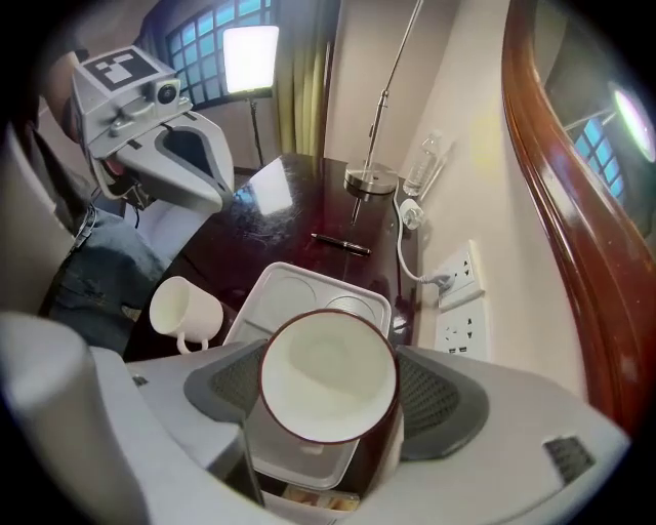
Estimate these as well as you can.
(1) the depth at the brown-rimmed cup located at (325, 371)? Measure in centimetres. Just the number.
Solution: 10.0
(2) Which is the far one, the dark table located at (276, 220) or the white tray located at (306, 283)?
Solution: dark table
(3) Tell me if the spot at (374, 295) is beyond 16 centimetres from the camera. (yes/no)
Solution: yes
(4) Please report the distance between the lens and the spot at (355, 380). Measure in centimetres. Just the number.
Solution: 9.7
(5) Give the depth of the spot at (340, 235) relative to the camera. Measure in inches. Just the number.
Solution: 13.8
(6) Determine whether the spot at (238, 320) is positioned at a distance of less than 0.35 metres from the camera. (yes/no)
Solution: yes
